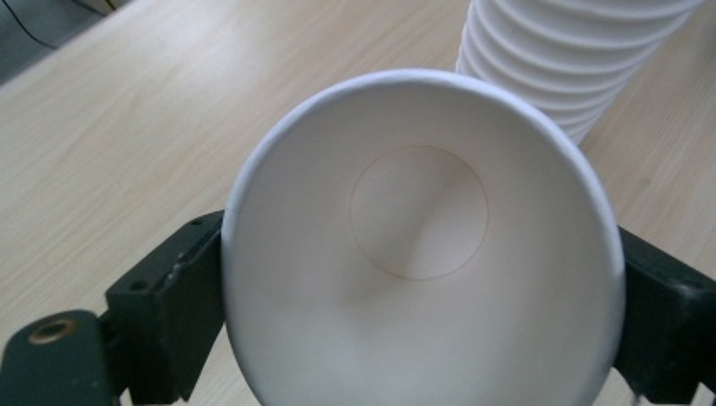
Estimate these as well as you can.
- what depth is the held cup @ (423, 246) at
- about 11.2 centimetres
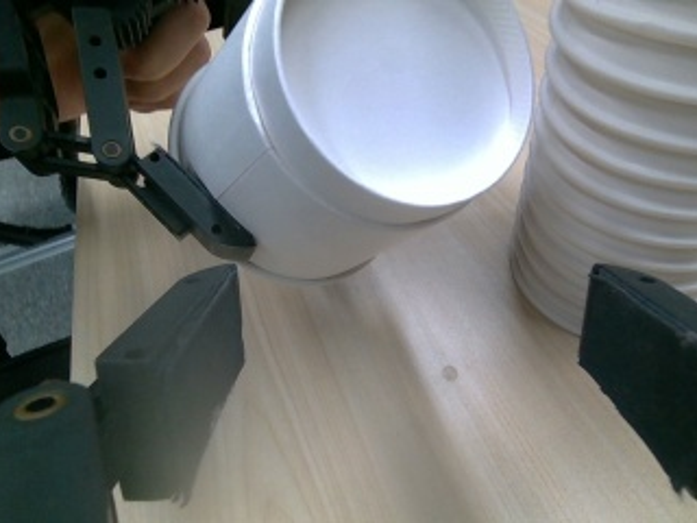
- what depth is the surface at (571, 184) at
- about 15.2 centimetres
